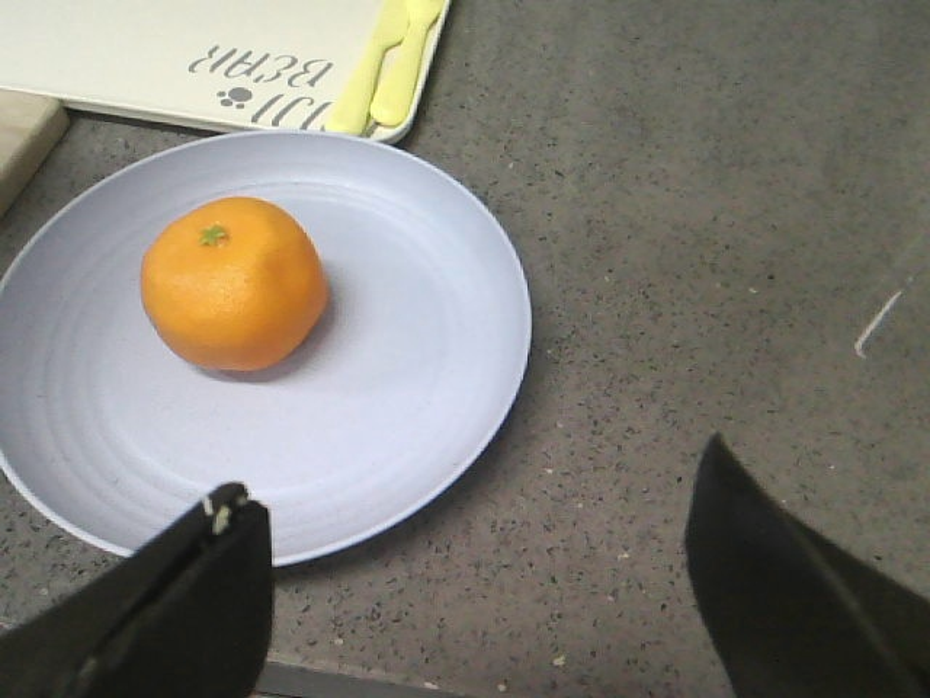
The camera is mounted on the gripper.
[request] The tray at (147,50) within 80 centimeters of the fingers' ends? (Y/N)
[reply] Y
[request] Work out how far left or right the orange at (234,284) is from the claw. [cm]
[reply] left 9.3
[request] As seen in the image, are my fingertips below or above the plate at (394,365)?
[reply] below
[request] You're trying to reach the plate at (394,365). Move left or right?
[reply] left
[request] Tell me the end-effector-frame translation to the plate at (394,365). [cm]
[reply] left 3.5, down 5.8 and forward 20.1
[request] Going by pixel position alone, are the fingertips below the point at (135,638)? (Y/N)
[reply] N
